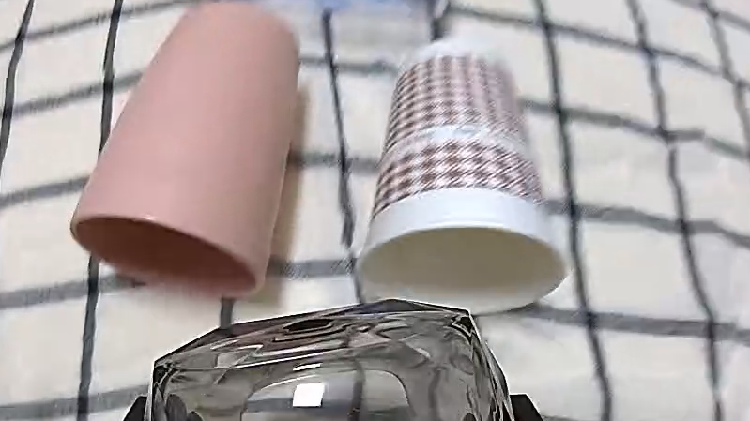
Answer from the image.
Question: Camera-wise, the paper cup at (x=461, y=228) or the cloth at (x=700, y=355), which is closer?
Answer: Should be the paper cup.

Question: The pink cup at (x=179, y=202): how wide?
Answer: Looks like 6.5 centimeters.

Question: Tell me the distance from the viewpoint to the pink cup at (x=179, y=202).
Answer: Estimated at 17.7 centimeters.

